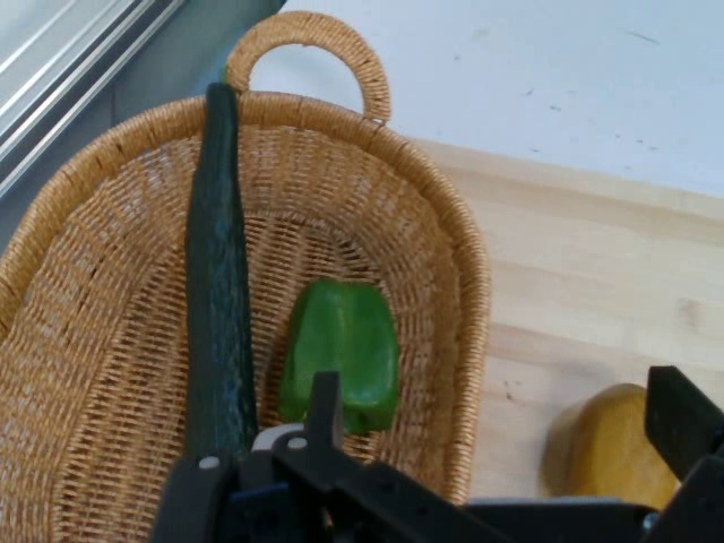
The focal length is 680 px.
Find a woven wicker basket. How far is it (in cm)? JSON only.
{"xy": [345, 203], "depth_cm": 46.7}
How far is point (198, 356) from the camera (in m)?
0.367
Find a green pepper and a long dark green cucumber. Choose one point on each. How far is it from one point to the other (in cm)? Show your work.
Green pepper: pixel (341, 325), depth ≈ 36.9 cm
Long dark green cucumber: pixel (220, 395), depth ≈ 35.5 cm
Difference in the image plane ≈ 7.2 cm
Depth difference = 36.9 − 35.5 = 1.4 cm
Straight-line distance = √(difference in the image plane² + depth difference²) = √(7.2² + 1.4²) = 7.3 cm
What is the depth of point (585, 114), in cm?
55.0
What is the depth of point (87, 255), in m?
0.421
